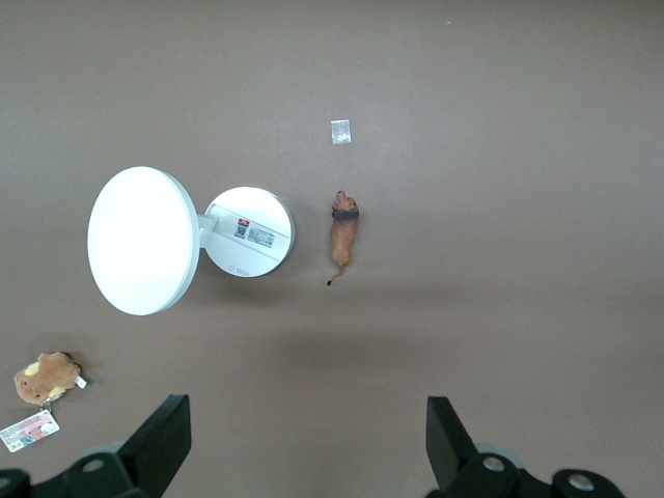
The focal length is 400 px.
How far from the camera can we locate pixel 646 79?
50.5 cm

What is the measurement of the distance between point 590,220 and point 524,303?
140mm

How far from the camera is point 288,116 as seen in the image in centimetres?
52.8

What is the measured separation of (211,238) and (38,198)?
25.8 cm

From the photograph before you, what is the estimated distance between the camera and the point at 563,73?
1.666ft

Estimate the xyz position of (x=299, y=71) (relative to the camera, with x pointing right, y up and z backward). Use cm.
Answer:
(-4.7, 23.7, -51.9)

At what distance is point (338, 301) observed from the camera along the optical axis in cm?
55.7

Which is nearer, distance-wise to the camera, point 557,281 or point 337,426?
point 557,281

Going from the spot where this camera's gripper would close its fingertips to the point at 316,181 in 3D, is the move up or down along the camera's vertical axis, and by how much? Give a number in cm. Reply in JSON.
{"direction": "up", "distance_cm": 15.9}

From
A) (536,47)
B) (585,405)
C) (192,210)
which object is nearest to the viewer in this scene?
(192,210)

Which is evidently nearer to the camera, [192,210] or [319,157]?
[192,210]

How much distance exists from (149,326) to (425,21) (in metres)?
0.555

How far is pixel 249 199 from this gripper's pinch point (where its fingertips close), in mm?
384

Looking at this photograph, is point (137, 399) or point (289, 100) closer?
point (289, 100)

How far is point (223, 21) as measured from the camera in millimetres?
514

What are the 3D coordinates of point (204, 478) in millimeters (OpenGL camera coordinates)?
(-196, -340, -601)

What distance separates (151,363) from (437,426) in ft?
1.803

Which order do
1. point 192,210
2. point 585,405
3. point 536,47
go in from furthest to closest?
point 585,405 > point 536,47 > point 192,210

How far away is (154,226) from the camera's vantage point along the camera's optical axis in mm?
308

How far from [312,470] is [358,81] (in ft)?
1.814

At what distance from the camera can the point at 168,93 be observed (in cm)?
52.9

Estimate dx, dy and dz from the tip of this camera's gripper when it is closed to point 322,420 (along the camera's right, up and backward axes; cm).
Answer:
(-0.9, -18.0, -41.7)

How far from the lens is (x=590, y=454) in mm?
572

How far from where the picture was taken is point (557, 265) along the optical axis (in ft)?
1.771

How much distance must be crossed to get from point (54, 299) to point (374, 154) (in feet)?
1.631

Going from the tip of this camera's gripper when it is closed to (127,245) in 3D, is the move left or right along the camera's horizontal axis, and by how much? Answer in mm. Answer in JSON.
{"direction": "left", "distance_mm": 157}

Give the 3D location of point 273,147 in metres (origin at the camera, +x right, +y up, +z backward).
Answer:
(-0.082, 0.140, -0.534)
